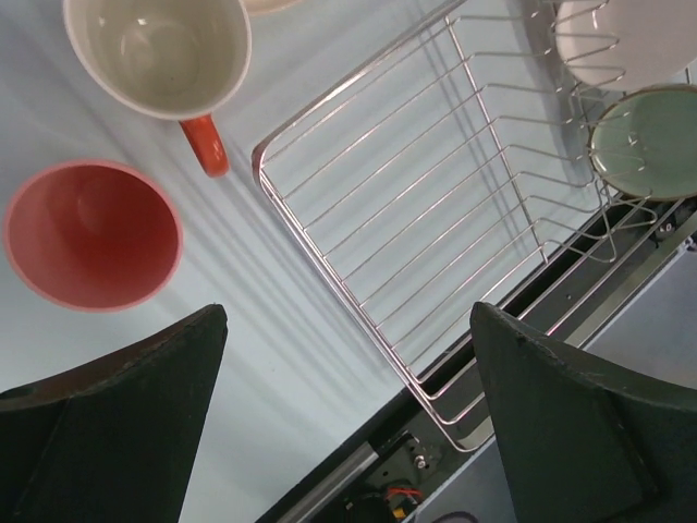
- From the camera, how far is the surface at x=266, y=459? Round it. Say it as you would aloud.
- forty-one centimetres
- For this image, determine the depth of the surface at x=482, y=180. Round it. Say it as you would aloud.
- forty-two centimetres
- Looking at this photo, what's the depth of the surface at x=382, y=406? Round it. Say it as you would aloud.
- forty-five centimetres
